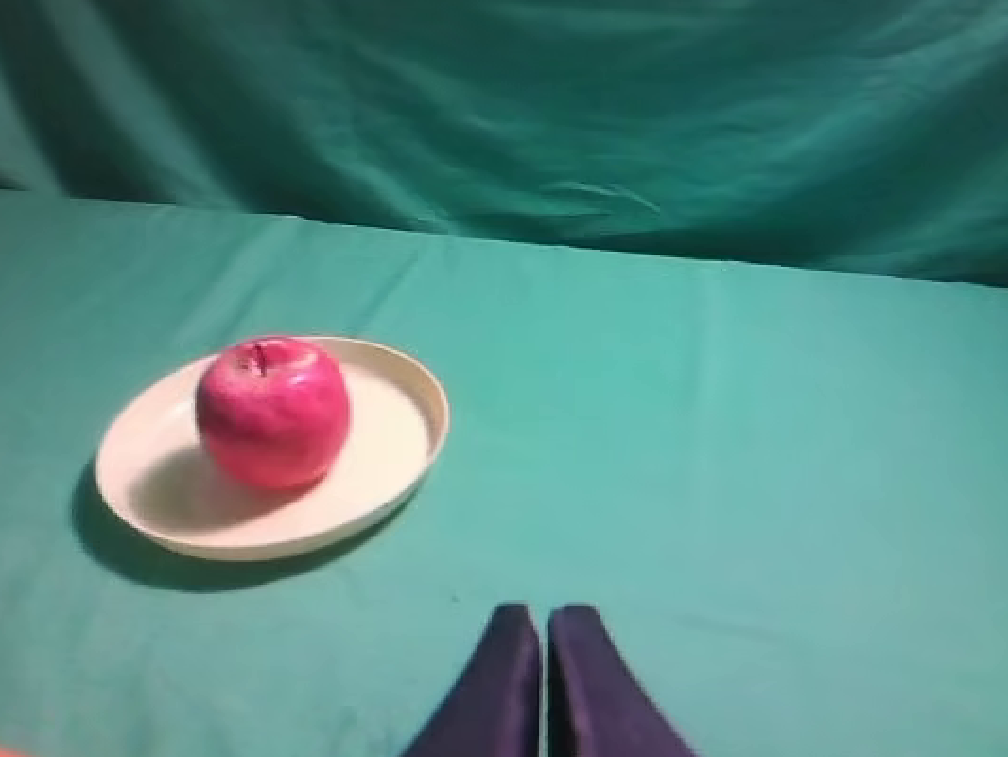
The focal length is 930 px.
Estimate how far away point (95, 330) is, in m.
0.611
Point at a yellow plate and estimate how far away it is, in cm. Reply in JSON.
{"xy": [388, 453], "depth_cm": 52.3}
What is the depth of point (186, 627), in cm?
42.1
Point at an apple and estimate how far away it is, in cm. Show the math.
Location: (273, 411)
Endpoints: (274, 337), (274, 504)
Apparent size = 504 - 337 = 167 px
Real size ≈ 8.8 cm
Distance from the camera = focal length × real size / apparent size = 930 × 8.8 / 167 = 49.0 cm
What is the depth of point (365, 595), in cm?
44.1
